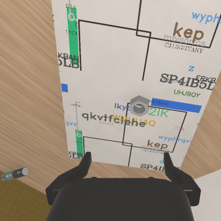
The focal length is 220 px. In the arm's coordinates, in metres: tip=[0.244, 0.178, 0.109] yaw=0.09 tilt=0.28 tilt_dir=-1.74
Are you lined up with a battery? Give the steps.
Battery: at (15, 174)
Spot straight below the gripper: (136, 102)
Gap right in the image ≈ -0.203 m
Gap up in the image ≈ -0.171 m
Image right, in the arm's axes = (cos(yaw), sin(yaw)) = (cos(0.09), sin(0.09)) = (0.996, 0.090)
Image up, in the arm's axes = (-sin(yaw), cos(yaw)) = (-0.090, 0.996)
Move = gap right * image right + gap up * image up = -0.203 * (0.996, 0.090) + (-0.171) * (-0.090, 0.996) = (-0.187, -0.189) m
New position = tip + move = (0.244, 0.178) + (-0.187, -0.189) = (0.057, -0.011) m
Distance to move = sqrt((-0.187)^2 + (-0.189)^2) = 0.266 m
Lined up (within 0.02 m)? 0.266 >= 0.02, so no
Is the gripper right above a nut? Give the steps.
Nut: at (137, 109)
Spot straight below the gripper: (136, 102)
Gap right in the image ≈ 0.002 m
Gap up in the image ≈ -0.007 m
Image right, in the arm's axes = (cos(yaw), sin(yaw)) = (cos(0.09), sin(0.09)) = (0.996, 0.090)
Image up, in the arm's axes = (-sin(yaw), cos(yaw)) = (-0.090, 0.996)
Move = gap right * image right + gap up * image up = 0.002 * (0.996, 0.090) + (-0.007) * (-0.090, 0.996) = (0.003, -0.007) m
New position = tip + move = (0.244, 0.178) + (0.003, -0.007) = (0.247, 0.171) m
Distance to move = sqrt(0.003^2 + (-0.007)^2) = 0.008 m
Lined up (within 0.02 m)? 0.008 < 0.02, so yes
